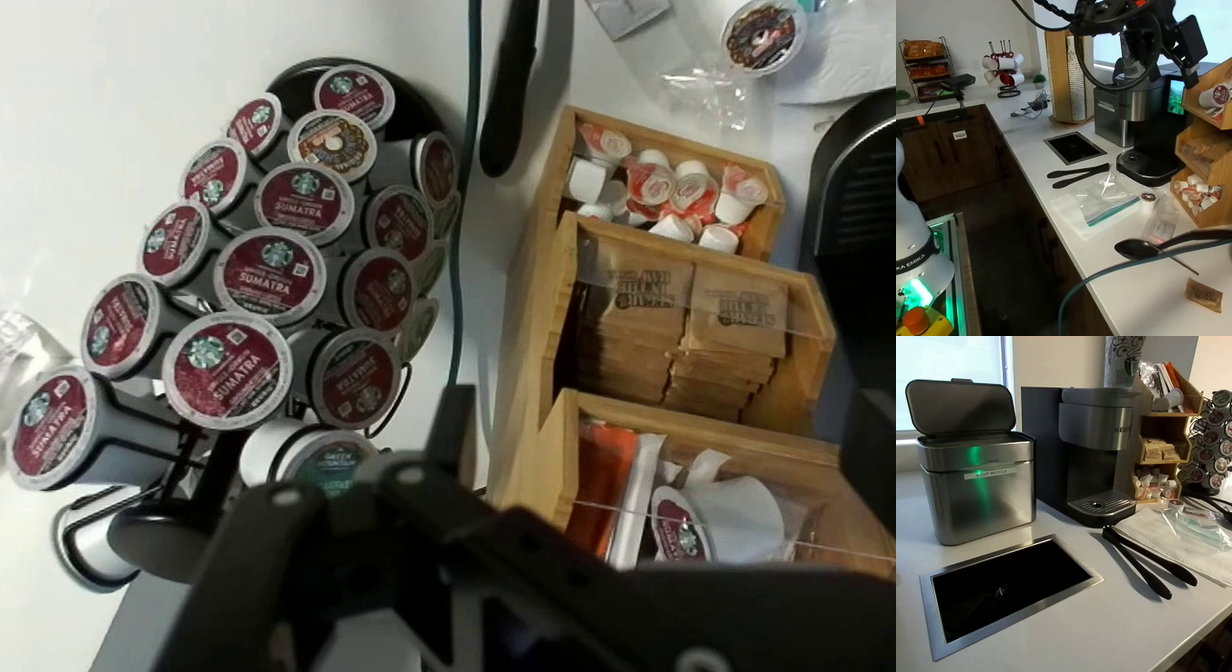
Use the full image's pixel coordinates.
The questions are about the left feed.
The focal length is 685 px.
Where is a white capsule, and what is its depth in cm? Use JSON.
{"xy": [730, 518], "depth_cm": 30.9}
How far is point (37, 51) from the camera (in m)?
0.500
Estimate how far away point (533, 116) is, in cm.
51.2
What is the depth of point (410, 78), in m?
0.498
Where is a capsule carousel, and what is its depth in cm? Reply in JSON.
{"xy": [273, 269], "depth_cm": 32.8}
